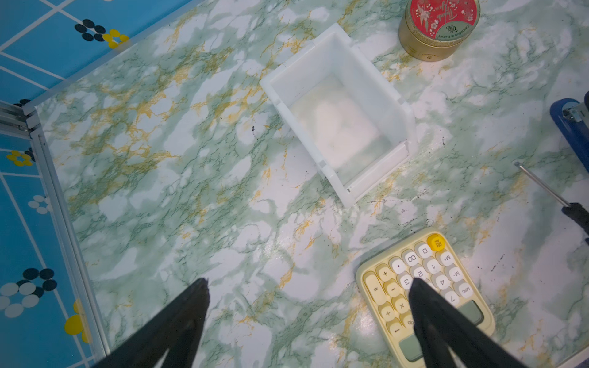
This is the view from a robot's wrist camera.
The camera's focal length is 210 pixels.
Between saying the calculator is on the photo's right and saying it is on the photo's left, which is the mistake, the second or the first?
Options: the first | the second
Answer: the second
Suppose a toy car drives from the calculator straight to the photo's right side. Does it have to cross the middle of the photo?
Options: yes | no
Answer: no
